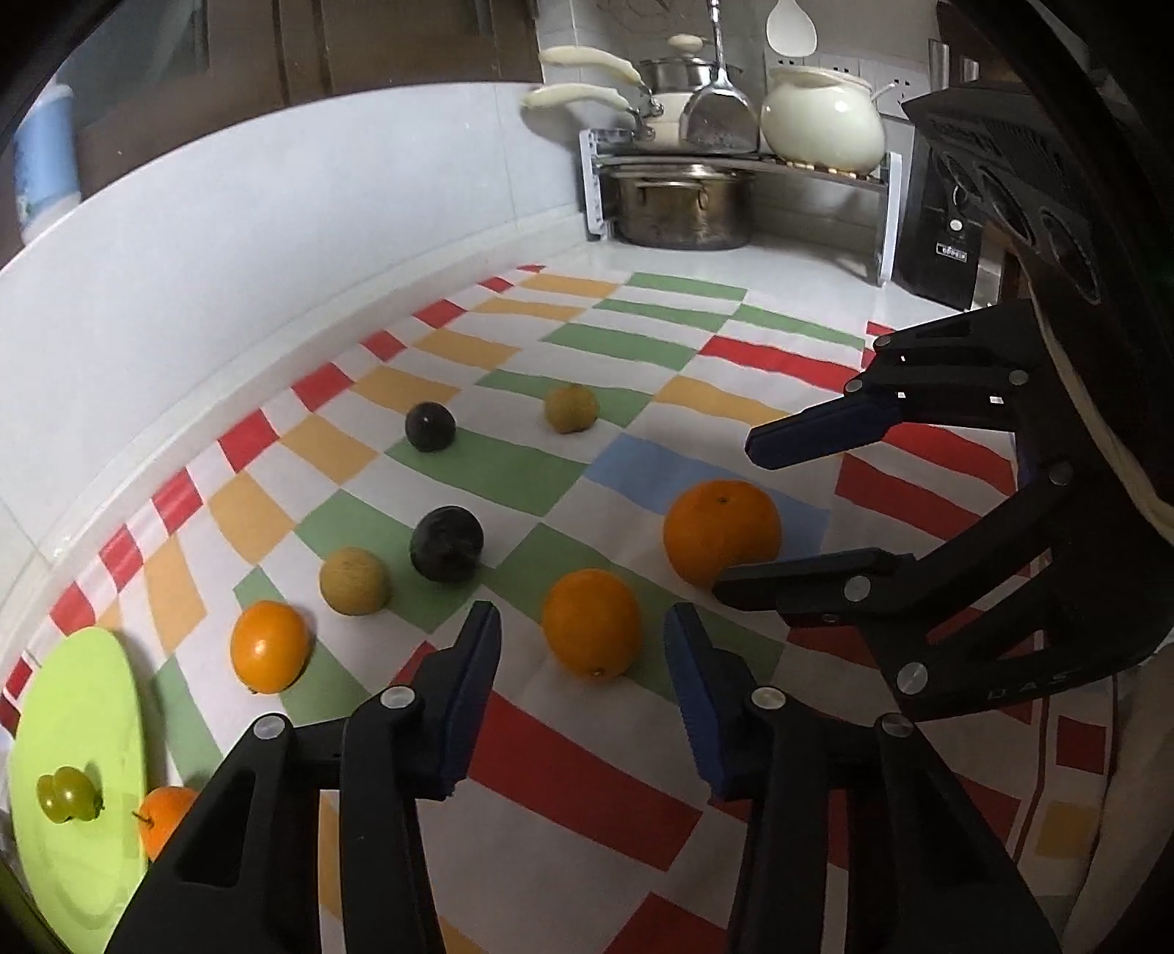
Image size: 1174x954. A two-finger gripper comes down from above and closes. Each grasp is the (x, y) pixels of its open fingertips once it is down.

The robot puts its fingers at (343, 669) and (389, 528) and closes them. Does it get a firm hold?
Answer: Yes

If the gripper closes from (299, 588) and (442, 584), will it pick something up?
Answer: No

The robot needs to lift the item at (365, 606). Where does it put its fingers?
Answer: [[350, 644], [372, 546]]

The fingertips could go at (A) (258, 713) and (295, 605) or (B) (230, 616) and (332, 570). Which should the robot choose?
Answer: A

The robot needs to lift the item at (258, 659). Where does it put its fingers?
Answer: [[244, 713], [315, 602]]

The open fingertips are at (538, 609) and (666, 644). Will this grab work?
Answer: Yes

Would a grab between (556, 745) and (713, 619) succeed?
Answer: No

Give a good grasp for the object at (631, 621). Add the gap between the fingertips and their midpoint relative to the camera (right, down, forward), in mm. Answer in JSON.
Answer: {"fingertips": [[517, 651], [672, 625]], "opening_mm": 51, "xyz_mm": [4, 46, 142]}

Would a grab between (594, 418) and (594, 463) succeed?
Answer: No

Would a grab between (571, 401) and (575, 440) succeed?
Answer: Yes

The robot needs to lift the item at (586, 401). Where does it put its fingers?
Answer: [[514, 429], [631, 411]]

